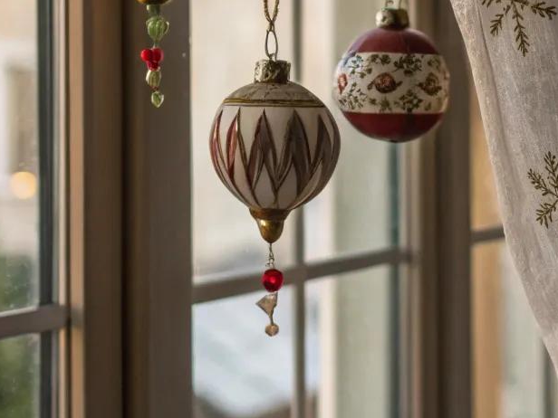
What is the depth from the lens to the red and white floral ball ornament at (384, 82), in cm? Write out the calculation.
Edge pixels: (355, 41), (430, 131)
Physical size parallel to the image plane ≈ 11.6 cm
Size in pixels = √((430 - 355)² + (131 - 41)²) = 117 px
Focal length ≈ 1280 px
Distance from the camera = focal length × physical size / size in pixels = 1280 × 11.6 / 117 = 126.9 cm
